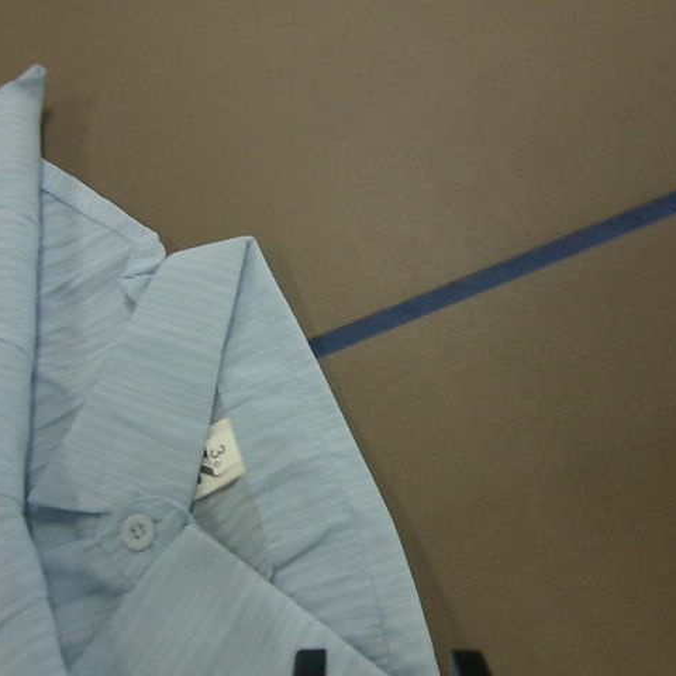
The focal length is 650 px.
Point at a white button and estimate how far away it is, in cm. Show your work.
Location: (138, 528)
Endpoints: (124, 544), (150, 518)
Size in the image = sqrt((150 - 124)^2 + (544 - 518)^2) = 37 px
Actual size: about 1.2 cm
Depth = focal length * actual size / size in the image = 650 * 1.2 / 37 = 21.1 cm
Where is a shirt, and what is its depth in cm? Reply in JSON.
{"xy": [64, 362], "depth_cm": 28.2}
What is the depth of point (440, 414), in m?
0.241
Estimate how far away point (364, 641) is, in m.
0.205
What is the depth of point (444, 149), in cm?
30.9
